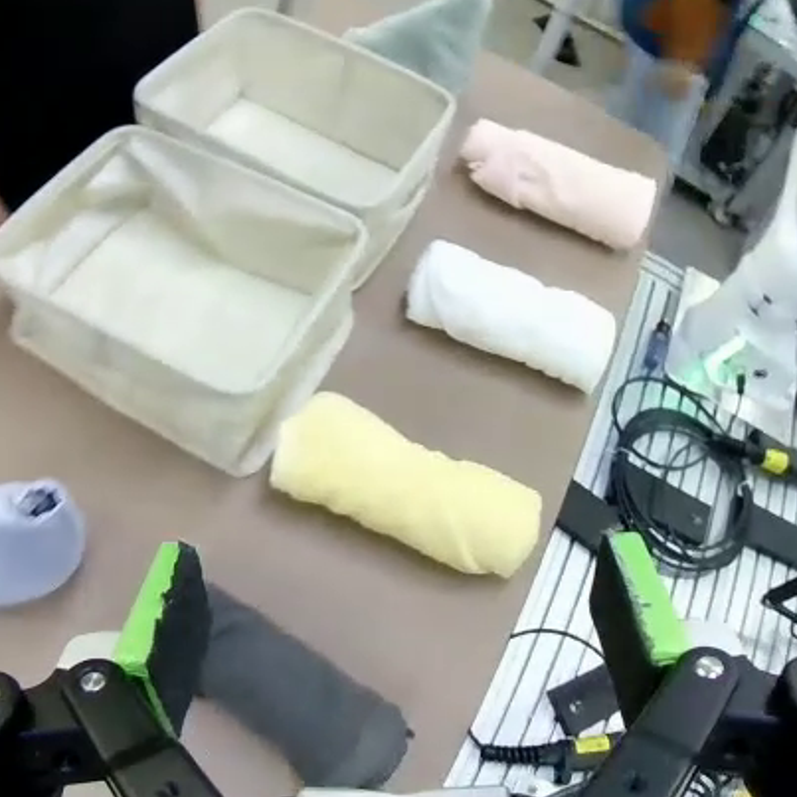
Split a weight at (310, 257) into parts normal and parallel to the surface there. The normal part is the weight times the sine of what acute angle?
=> Around 2 deg.
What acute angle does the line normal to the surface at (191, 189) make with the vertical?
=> Around 64 deg.
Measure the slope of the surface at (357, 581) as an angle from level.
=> Around 0 deg.
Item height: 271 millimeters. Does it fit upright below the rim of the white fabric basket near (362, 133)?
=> No.
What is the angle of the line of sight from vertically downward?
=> Around 32 deg.
